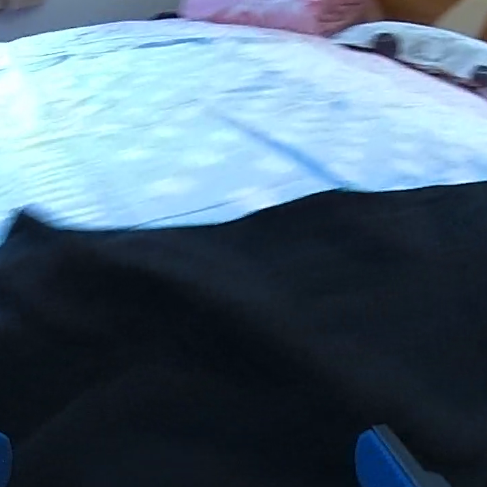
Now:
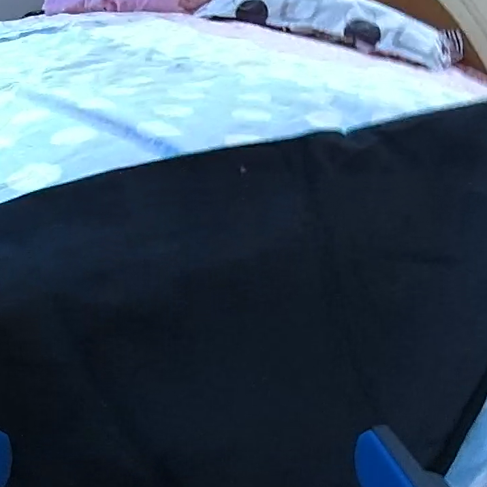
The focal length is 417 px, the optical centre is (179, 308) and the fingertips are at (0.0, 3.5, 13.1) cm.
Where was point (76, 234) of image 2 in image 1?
[308, 253]
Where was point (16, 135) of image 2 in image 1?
[220, 153]
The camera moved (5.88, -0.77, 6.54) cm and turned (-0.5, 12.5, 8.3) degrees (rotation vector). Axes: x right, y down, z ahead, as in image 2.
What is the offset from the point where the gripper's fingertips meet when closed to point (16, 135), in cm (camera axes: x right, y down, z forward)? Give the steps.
Match in image 1: (220, 153)
Lens distortion: too large to triangulate
Depth by eye ≈ 25.9 cm
Right of the camera ≈ -11.5 cm
Down from the camera ≈ -12.2 cm
From the fingertips = (right, down, depth) − fingertips = (-11.5, -12.2, 25.9) − (0.0, 3.5, 13.1) = (-11.5, -15.7, 12.8) cm
Between the fingers? no
